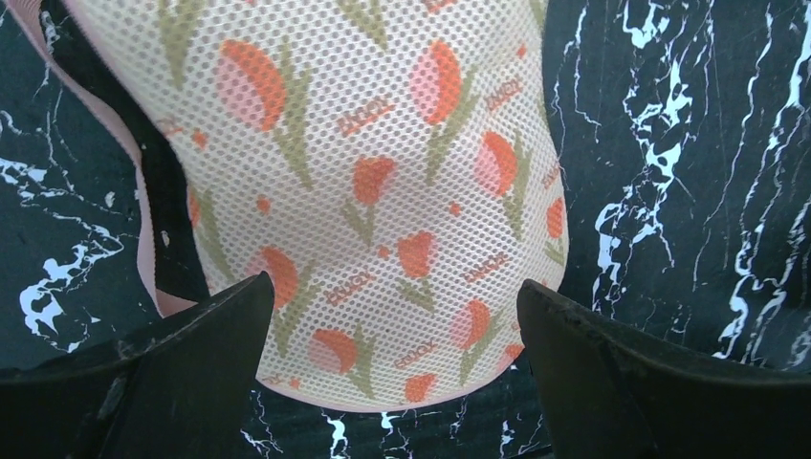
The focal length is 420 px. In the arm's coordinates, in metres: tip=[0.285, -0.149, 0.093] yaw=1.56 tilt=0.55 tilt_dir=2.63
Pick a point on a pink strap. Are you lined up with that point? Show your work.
Pink strap: pixel (29, 24)
Where the gripper would land: (373, 249)
Offset right in the picture ≈ -0.120 m
Offset up in the picture ≈ 0.088 m
Picture right, in the arm's axes = (cos(yaw), sin(yaw)) = (cos(1.56), sin(1.56)) = (0.011, 1.000)
Picture up, in the arm's axes = (-sin(yaw), cos(yaw)) = (-1.000, 0.011)
Move = offset right * picture right + offset up * picture up = -0.120 * (0.011, 1.000) + 0.088 * (-1.000, 0.011) = (-0.089, -0.119) m
New position = tip + move = (0.285, -0.149) + (-0.089, -0.119) = (0.196, -0.268) m
Length of the move = sqrt((-0.089)^2 + (-0.119)^2) = 0.149 m
Lined up (within 0.02 m)? 0.149 >= 0.02, so no
